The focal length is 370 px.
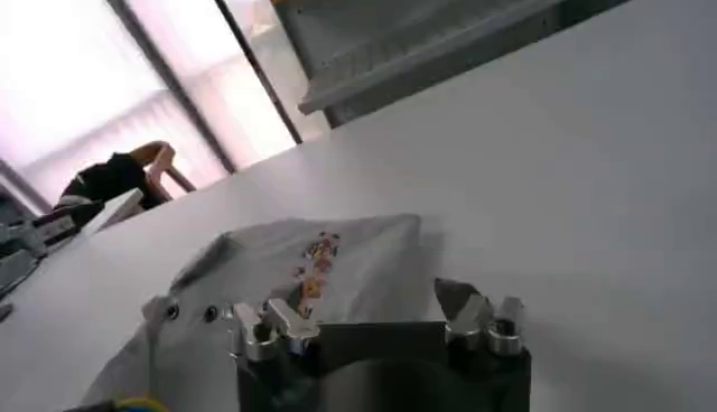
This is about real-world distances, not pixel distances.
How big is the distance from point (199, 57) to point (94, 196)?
0.82 metres

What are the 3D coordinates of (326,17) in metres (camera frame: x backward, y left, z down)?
(-1.352, 0.133, -0.716)

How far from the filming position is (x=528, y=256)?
247 millimetres

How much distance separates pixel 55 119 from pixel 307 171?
2.15 metres

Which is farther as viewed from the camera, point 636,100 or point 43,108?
point 43,108

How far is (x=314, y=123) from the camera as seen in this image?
5.847 feet

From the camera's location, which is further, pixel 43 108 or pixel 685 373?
pixel 43 108

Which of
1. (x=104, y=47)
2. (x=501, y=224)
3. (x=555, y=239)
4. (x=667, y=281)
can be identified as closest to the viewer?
(x=667, y=281)

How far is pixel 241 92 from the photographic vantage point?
1.75 meters

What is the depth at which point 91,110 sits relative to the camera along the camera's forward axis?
190.7 cm

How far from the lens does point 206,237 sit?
50.5 centimetres

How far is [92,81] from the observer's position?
1.82 metres

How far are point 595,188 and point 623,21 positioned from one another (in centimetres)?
34.8

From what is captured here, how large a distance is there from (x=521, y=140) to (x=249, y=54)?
2.773 feet

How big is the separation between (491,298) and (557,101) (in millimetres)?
264

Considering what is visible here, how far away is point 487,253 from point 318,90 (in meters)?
1.07

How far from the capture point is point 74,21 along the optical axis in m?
1.66

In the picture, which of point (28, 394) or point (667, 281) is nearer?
point (667, 281)

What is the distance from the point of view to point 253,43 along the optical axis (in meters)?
1.61

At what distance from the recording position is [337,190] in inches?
17.53

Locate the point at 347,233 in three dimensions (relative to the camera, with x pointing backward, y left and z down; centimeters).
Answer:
(-31.8, 1.3, 1.7)

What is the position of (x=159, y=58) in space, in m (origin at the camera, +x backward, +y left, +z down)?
(-1.699, 0.940, -0.712)

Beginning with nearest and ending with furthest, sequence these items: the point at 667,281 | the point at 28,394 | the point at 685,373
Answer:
1. the point at 685,373
2. the point at 667,281
3. the point at 28,394
